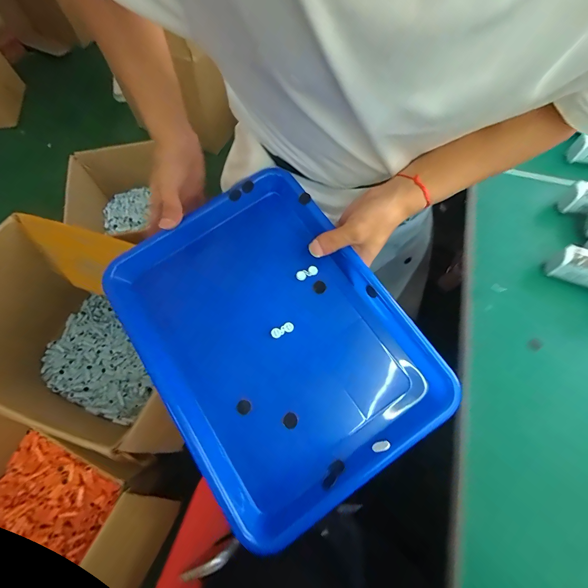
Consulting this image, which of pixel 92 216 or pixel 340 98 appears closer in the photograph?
pixel 340 98

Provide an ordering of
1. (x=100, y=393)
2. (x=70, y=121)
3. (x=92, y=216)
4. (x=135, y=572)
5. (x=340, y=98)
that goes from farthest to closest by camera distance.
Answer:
1. (x=70, y=121)
2. (x=92, y=216)
3. (x=100, y=393)
4. (x=135, y=572)
5. (x=340, y=98)

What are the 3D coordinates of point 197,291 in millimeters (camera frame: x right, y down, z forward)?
(-115, -3, 351)

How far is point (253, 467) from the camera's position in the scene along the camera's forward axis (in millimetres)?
291

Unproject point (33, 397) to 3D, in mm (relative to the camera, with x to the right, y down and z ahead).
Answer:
(-811, 321, 921)

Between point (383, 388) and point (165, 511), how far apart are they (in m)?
0.70

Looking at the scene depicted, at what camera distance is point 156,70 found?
0.29 metres

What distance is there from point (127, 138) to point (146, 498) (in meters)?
2.09

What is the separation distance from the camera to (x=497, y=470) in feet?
1.42

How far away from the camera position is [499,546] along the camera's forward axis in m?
0.36

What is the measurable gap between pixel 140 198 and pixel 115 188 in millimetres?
95

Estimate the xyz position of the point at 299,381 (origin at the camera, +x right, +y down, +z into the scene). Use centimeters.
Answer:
(0.6, 9.7, 32.7)

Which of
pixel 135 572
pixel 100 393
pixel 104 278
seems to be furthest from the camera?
pixel 100 393

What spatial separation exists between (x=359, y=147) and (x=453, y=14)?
109 mm

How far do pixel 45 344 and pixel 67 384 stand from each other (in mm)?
188

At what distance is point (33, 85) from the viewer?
1.66 m

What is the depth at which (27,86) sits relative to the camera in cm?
167.3

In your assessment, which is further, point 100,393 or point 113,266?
point 100,393

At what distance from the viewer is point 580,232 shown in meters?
0.42

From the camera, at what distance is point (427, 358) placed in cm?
30.0

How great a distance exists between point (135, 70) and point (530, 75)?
32.8 centimetres

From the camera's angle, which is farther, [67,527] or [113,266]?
[67,527]

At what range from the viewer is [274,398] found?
32.0cm
